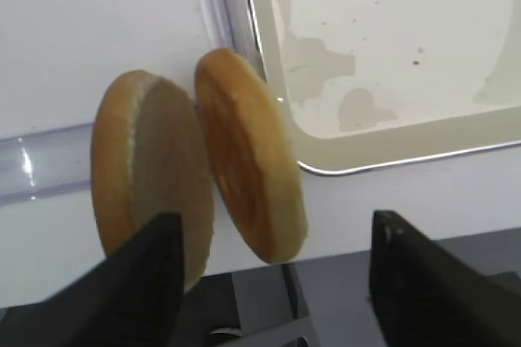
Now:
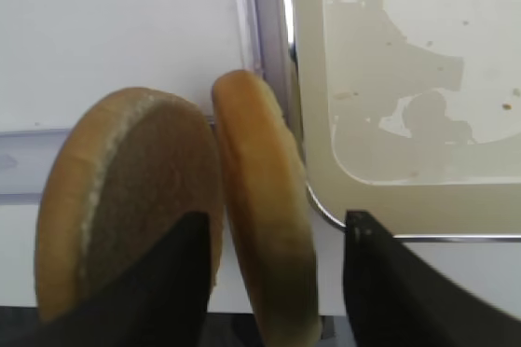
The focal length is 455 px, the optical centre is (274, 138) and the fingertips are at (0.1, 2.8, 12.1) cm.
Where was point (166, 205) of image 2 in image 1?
[173, 162]
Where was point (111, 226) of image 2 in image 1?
[142, 167]
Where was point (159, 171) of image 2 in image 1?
[165, 133]
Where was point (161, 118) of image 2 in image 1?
[162, 92]
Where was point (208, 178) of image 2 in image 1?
[196, 148]
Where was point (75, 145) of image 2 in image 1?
[110, 106]
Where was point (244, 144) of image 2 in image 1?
[235, 93]
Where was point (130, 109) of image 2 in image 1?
[142, 82]
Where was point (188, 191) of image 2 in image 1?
[186, 156]
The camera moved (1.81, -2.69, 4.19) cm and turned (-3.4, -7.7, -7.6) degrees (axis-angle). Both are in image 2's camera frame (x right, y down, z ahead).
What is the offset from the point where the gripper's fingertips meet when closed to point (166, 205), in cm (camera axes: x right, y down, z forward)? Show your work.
Match in image 1: (173, 162)
Lens distortion: small
With the camera's turn undone = (173, 162) rotated by (3.4, 7.7, 7.6) degrees = (235, 126)
Disparity in y = 126 - 205 = -79 px
Pixels from centre = 126 - 138 = -12 px
Depth = (focal length * move down - pixels from centre * move ahead) / disparity = (455 * (-2.69) - (-12) * 4.19) / (-79) = (-1223.95 - (-50.28)) / (-79) = -1173.67 / (-79) = 14.9 cm
Right of the camera = (x - centre x) * depth / focal length = (166 - 274) * 14.9 / 455 = -3.5 cm
Down from the camera = (y - centre y) * depth / focal length = (205 - 138) * 14.9 / 455 = 2.2 cm
Offset = (right, down, depth) - fingertips = (-3.5, 2.2, 14.9) - (0.1, 2.8, 12.1) = (-3.6, -0.6, 2.8) cm
Between the fingers? no
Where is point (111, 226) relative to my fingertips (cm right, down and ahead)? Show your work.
Match in image 1: (142, 167)
Lens distortion: small
With the camera's turn undone = (142, 167) rotated by (3.4, 7.7, 7.6) degrees = (205, 126)
Disparity in y = 126 - 226 = -100 px
Pixels from centre = 126 - 138 = -12 px
Depth = (focal length * move down - pixels from centre * move ahead) / disparity = (455 * (-2.69) - (-12) * 4.19) / (-100) = (-1223.95 - (-50.28)) / (-100) = -1173.67 / (-100) = 11.7 cm
Right of the camera = (x - centre x) * depth / focal length = (111 - 274) * 11.7 / 455 = -4.2 cm
Down from the camera = (y - centre y) * depth / focal length = (226 - 138) * 11.7 / 455 = 2.3 cm
Offset = (right, down, depth) - fingertips = (-4.2, 2.3, 11.7) - (0.1, 2.8, 12.1) = (-4.3, -0.5, -0.4) cm
Between the fingers? maybe
